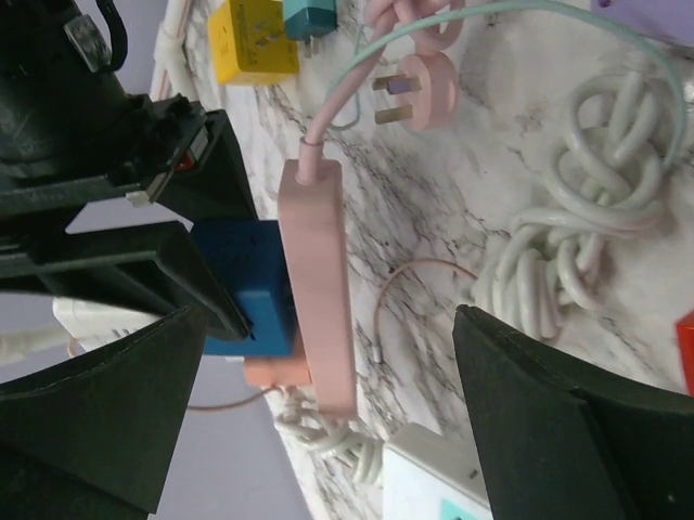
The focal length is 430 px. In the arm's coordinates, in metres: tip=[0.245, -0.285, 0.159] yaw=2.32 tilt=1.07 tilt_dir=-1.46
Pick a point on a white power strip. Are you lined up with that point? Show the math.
White power strip: at (432, 476)
Going straight down, the gripper lands at: (502, 269)
Gap right in the image: about 0.006 m (as if seen from straight overhead; perspective puts the point's pixel left of the landing spot)
Gap up in the image: about -0.095 m
Image right, in the arm's axes = (cos(yaw), sin(yaw)) = (cos(2.32), sin(2.32)) = (-0.681, 0.732)
Image up, in the arm's axes = (-sin(yaw), cos(yaw)) = (-0.732, -0.681)
Move = gap right * image right + gap up * image up = 0.006 * (-0.681, 0.732) + (-0.095) * (-0.732, -0.681) = (0.065, 0.069) m
Target = tip + move = (0.245, -0.285) + (0.065, 0.069) = (0.310, -0.216) m
Distance to move = sqrt(0.065^2 + 0.069^2) = 0.095 m
Lined up (within 0.02 m)? 0.095 >= 0.02, so no
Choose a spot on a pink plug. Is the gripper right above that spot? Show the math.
Pink plug: at (423, 87)
Going straight down, the gripper lands at: (502, 269)
Gap right in the image: about -0.059 m
Gap up in the image: about 0.083 m
Image right, in the arm's axes = (cos(yaw), sin(yaw)) = (cos(2.32), sin(2.32)) = (-0.681, 0.732)
Image up, in the arm's axes = (-sin(yaw), cos(yaw)) = (-0.732, -0.681)
Move = gap right * image right + gap up * image up = -0.059 * (-0.681, 0.732) + 0.083 * (-0.732, -0.681) = (-0.021, -0.100) m
Target = tip + move = (0.245, -0.285) + (-0.021, -0.100) = (0.224, -0.385) m
Distance to move = sqrt((-0.021)^2 + (-0.100)^2) = 0.102 m
Lined up (within 0.02 m)? 0.102 >= 0.02, so no
